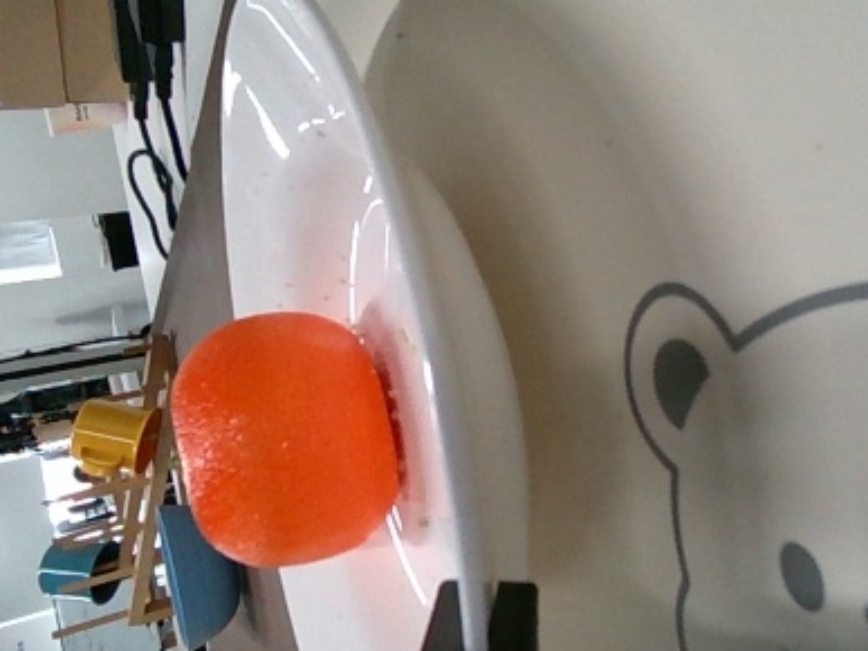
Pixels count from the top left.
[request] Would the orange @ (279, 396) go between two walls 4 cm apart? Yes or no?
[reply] no
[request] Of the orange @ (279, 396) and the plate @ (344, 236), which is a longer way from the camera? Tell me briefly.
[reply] The plate lies farther out.
